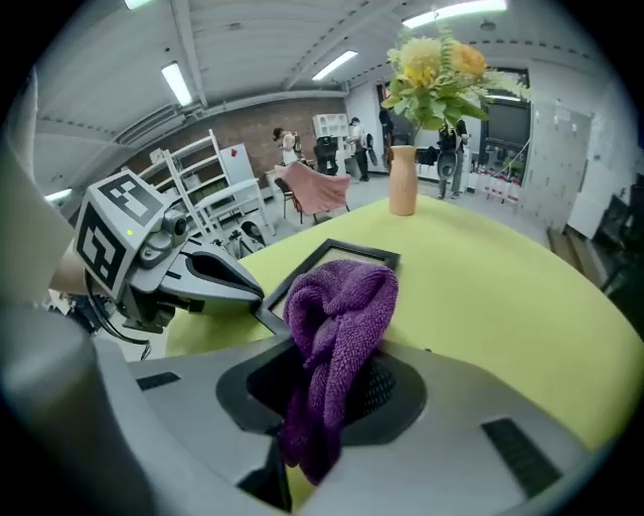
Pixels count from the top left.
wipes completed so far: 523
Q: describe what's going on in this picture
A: A gripper holds a bunched-up purple cloth by a yellow-green table with a dark frame and a vase of flowers on it, with another gripper at the left and people in the room behind.
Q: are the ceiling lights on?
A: Yes, they're lit.
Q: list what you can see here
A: A purple cloth, a dark frame, a vase of flowers, a yellow-green table, a second gripper with square markers, white shelving, a chair with a pink cover and some people in the background.
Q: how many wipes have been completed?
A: 523 wipes have been completed so far.
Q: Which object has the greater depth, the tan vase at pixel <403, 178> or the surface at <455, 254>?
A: tan vase at pixel <403, 178>
